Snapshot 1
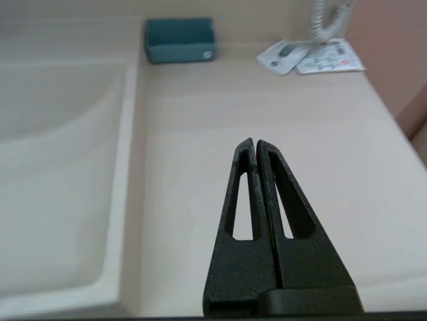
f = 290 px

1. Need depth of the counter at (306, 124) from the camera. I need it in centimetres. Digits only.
42.0
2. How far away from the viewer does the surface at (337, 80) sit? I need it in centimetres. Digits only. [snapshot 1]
47.5
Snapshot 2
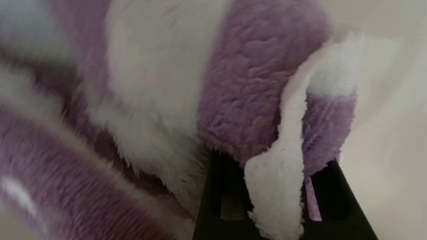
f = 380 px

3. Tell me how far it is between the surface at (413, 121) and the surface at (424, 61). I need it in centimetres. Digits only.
3.6
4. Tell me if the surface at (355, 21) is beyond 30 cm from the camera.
no
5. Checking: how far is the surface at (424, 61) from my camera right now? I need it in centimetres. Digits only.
20.5
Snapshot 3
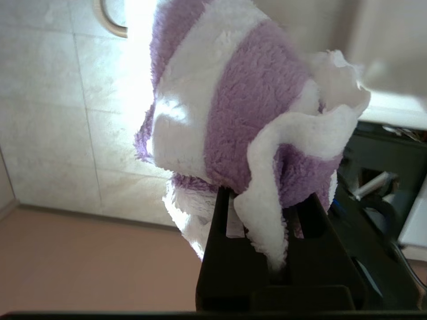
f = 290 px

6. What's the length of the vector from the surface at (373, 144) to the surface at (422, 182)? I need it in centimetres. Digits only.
8.5
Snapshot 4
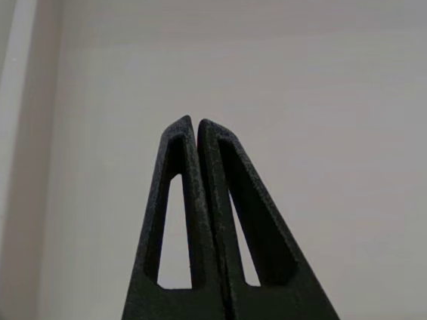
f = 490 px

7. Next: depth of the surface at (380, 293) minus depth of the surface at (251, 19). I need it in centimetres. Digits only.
-13.4
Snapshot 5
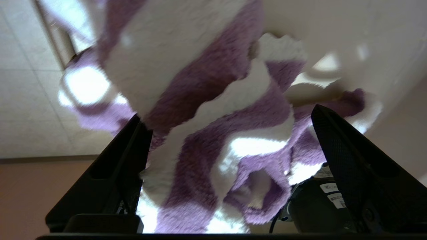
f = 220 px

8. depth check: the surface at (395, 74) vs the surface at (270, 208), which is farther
surface at (395, 74)
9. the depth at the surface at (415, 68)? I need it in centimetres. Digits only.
16.0
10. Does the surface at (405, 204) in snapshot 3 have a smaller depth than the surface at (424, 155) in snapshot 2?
no
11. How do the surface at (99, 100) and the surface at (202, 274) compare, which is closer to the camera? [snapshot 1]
surface at (202, 274)
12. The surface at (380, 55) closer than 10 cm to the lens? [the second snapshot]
no
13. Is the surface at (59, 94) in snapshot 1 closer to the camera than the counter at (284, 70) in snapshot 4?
no
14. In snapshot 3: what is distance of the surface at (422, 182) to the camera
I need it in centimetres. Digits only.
34.9
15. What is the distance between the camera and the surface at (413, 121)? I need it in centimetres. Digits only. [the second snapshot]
21.7
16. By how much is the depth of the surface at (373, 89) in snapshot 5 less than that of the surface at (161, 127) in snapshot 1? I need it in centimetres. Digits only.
24.7
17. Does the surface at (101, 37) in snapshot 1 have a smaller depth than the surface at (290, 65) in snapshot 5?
no
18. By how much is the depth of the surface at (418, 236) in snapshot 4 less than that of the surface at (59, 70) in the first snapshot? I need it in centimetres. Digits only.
12.9
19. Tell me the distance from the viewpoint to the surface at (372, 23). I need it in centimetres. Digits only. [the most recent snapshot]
13.6
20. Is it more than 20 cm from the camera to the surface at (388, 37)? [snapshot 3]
yes
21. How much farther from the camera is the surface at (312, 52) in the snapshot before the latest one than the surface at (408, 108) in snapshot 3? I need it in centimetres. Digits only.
12.4
